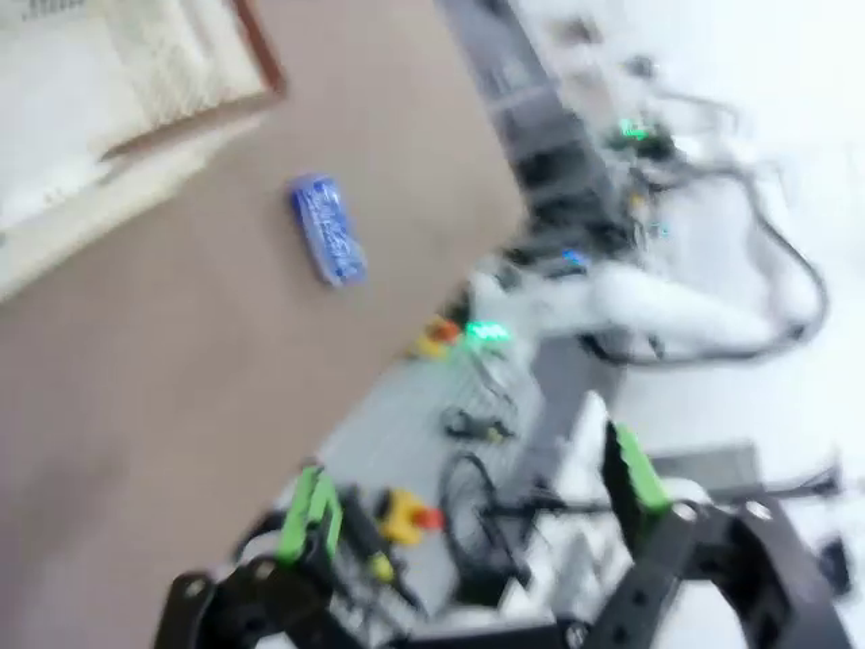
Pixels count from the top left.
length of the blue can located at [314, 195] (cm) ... 14
